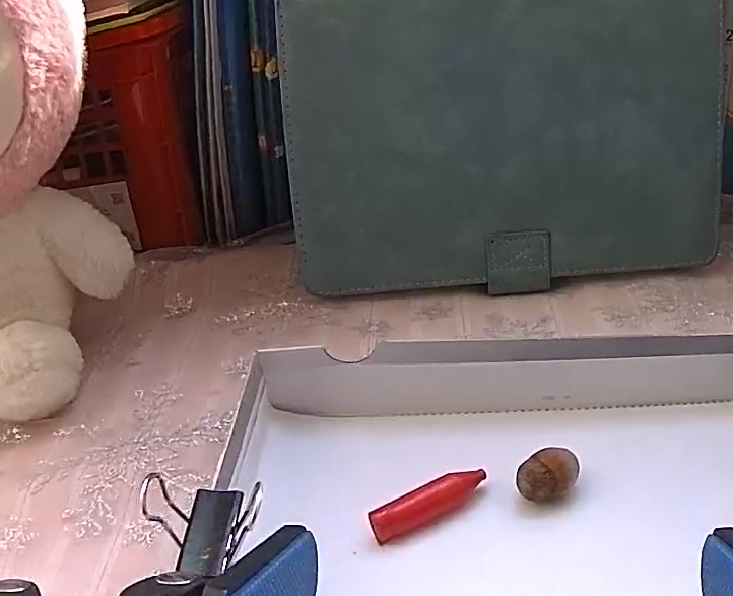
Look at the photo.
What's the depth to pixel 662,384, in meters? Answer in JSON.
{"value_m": 0.286}
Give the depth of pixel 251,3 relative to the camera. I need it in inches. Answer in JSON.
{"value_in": 15.0}
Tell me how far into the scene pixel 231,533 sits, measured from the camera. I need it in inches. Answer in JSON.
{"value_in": 8.7}
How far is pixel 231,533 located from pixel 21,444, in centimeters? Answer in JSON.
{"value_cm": 14.2}
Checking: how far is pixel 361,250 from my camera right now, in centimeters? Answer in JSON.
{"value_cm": 37.3}
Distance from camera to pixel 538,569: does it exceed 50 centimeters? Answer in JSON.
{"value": false}
